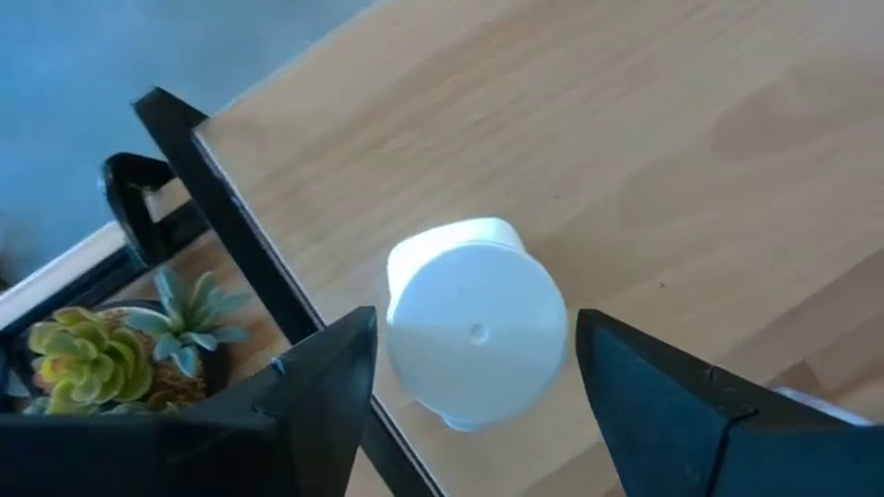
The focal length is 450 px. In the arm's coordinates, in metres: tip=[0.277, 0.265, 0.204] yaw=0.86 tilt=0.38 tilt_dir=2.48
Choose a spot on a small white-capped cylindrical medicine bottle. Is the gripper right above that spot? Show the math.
Small white-capped cylindrical medicine bottle: pixel (475, 320)
Going straight down, the gripper lands at: (486, 330)
Offset right in the image ≈ -0.003 m
Offset up in the image ≈ 0.004 m
Image right, in the arm's axes = (cos(yaw), sin(yaw)) = (cos(0.86), sin(0.86)) = (0.652, 0.758)
Image up, in the arm's axes = (-sin(yaw), cos(yaw)) = (-0.758, 0.652)
Move = offset right · image right + offset up · image up = -0.003 · (0.652, 0.758) + 0.004 · (-0.758, 0.652) = (-0.005, 0.000) m
Goal = tip + move = (0.277, 0.265) + (-0.005, 0.000) = (0.272, 0.265) m
Length of the move = √((-0.005)² + 0.000²) = 0.005 m
Lined up (within 0.02 m)? 0.005 < 0.02, so yes
